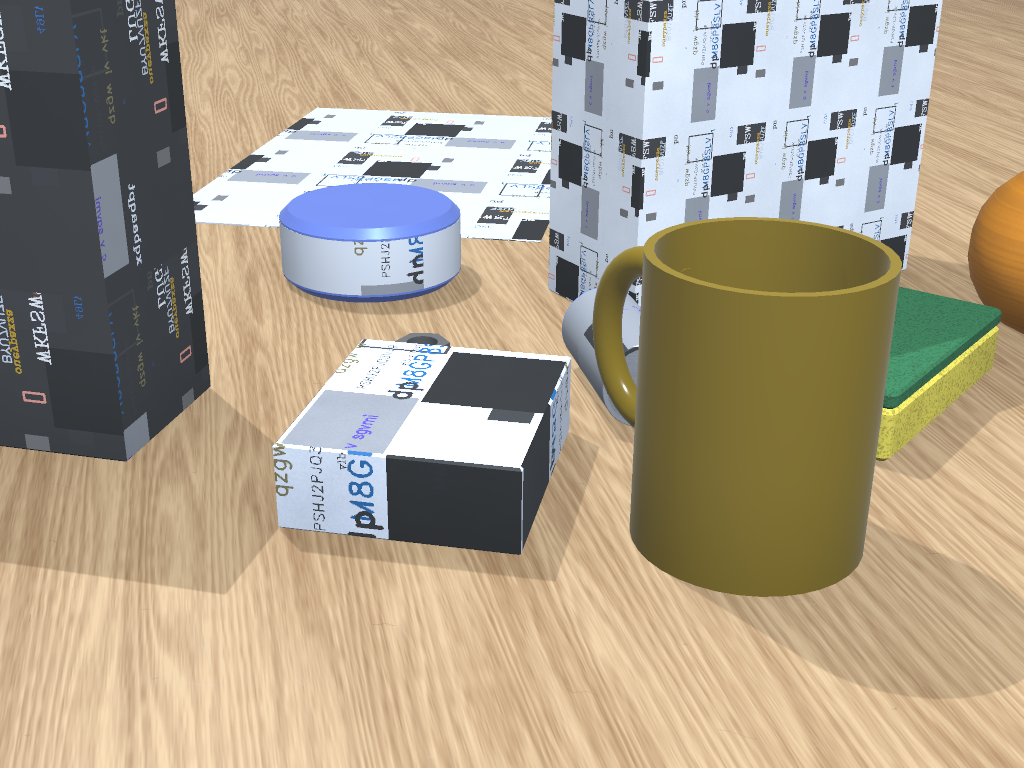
I need to know: is the box seen at 426,446 over 80 centimetres from the camera?
No.
Is the mug seen at 752,397 or the can seen at 370,242 the nearer one?
I'd say the mug.
How far from the camera would you say the spot at 537,741 is in centimetres?
Roughly 31.6 centimetres.
Next, the distance between the mug seen at 752,397 and the can seen at 370,242. Use centimetres.
The distance is about 26.9 centimetres.
what is distance of the spot at 74,32 to the camera
Use centimetres.
About 39.0 centimetres from the camera.
